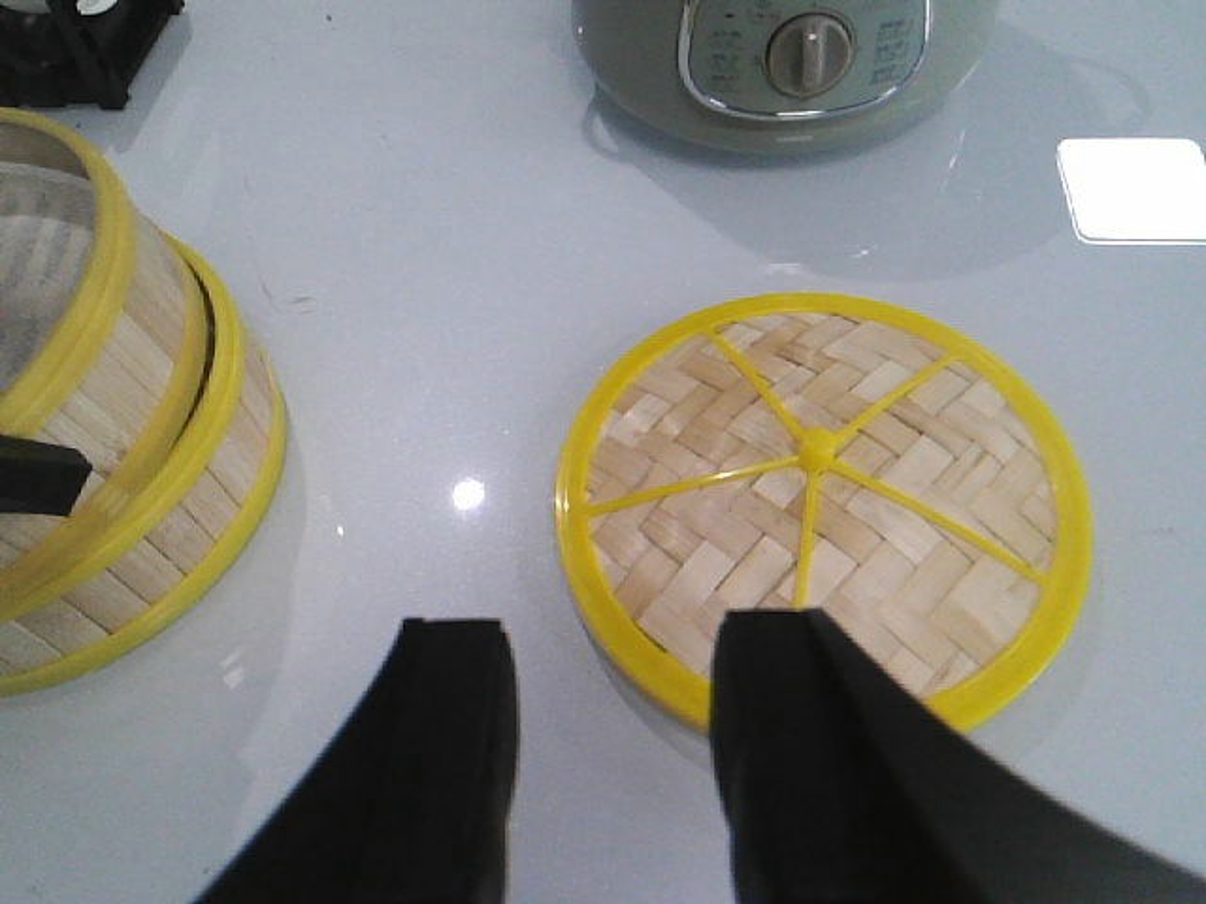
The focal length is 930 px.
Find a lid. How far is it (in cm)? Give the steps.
Position in the image: (824, 500)
Edge pixels: (554, 512), (1090, 512)
Span in pixels = 1090 - 554 = 536 px
Physical span: about 21.9 cm
Depth = focal length * physical span / span in pixels = 930 * 21.9 / 536 = 38.0 cm
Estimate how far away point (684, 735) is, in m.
0.360
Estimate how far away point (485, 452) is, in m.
0.442
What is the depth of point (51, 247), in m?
0.399
